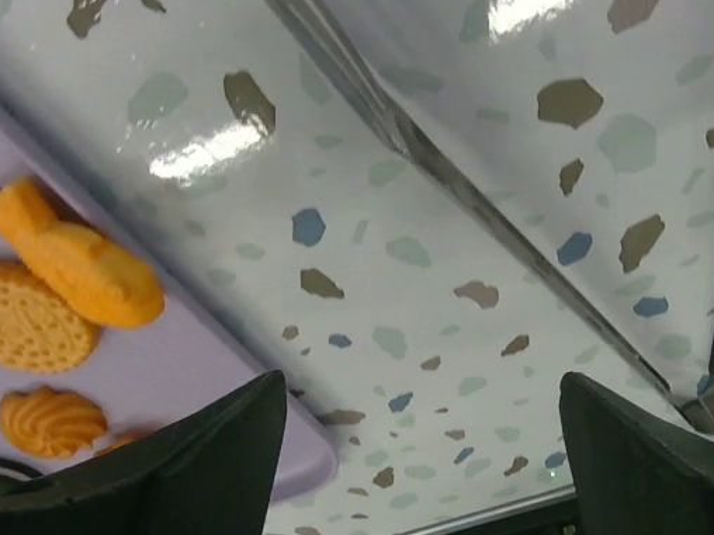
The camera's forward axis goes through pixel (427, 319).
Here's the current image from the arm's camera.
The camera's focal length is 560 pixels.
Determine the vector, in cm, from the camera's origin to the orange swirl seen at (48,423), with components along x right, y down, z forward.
(-15.9, 4.4, 23.0)
